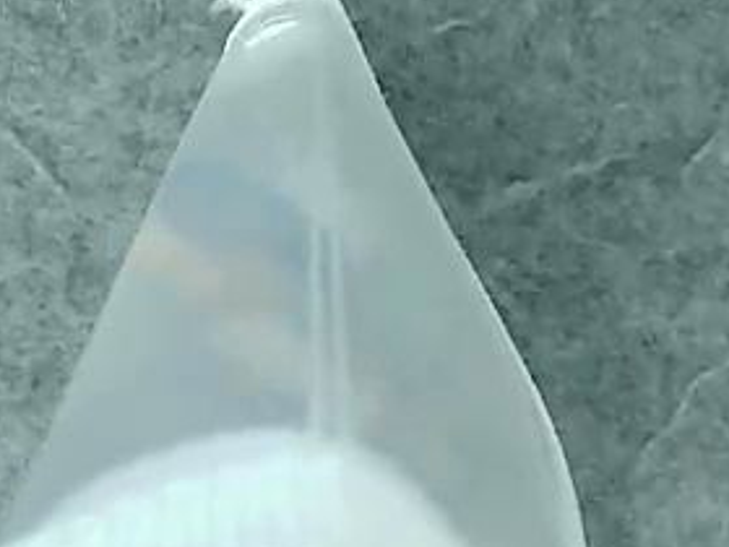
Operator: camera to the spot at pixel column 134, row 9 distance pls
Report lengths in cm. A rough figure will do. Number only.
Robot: 26
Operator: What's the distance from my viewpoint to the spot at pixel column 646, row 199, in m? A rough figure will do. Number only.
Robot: 0.28
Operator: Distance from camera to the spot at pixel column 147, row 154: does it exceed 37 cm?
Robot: No.
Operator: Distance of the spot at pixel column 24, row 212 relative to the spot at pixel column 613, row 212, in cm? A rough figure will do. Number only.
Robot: 13
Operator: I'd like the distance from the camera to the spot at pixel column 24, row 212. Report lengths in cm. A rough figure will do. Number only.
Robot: 25
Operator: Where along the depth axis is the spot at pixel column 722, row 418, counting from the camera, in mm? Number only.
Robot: 282
